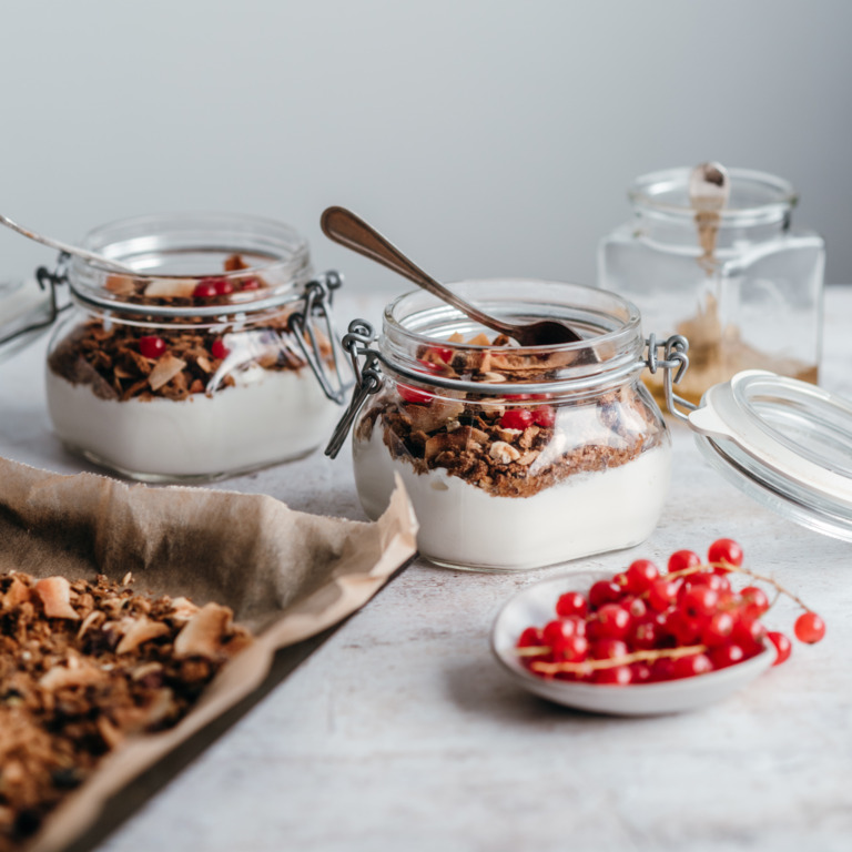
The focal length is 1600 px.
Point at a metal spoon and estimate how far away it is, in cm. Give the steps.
Pixel: (406, 267)
Edges: (322, 219), (575, 341)
Apparent size = √((575 − 322)² + (341 − 219)²) = 281 px
Real size ≈ 9.9 cm
Depth = focal length × real size ÷ apparent size = 1600 × 9.9 ÷ 281 = 56.4 cm
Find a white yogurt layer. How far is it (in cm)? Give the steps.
Pixel: (519, 518)
Edges: (362, 505), (659, 516)
Apparent size = √((659 − 362)² + (516 − 505)²) = 297 px
Real size ≈ 9.9 cm
Depth = focal length × real size ÷ apparent size = 1600 × 9.9 ÷ 297 = 53.3 cm
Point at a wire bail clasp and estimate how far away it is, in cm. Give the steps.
Pixel: (362, 378)
Edges: (335, 457), (368, 323)
Apparent size = √((368 − 335)² + (457 − 323)²) = 138 px
Real size ≈ 4.9 cm
Depth = focal length × real size ÷ apparent size = 1600 × 4.9 ÷ 138 = 56.8 cm
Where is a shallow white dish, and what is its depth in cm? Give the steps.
Pixel: (607, 696)
Edges: (494, 627), (727, 696)
Apparent size = √((727 − 494)² + (696 − 627)²) = 243 px
Real size ≈ 6.9 cm
Depth = focal length × real size ÷ apparent size = 1600 × 6.9 ÷ 243 = 45.4 cm
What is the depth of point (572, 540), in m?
0.538
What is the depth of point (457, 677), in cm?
48.3
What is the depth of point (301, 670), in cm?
48.7
